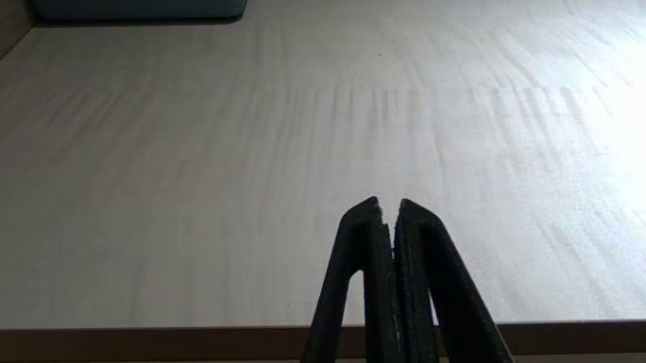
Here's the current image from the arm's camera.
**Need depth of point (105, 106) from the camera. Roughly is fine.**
33cm

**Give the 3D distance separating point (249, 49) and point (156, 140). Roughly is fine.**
11cm

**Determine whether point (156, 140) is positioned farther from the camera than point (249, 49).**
no

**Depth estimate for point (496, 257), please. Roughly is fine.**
23cm

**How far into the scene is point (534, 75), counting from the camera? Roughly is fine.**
36cm

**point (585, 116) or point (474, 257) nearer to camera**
point (474, 257)

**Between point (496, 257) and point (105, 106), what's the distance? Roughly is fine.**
22cm

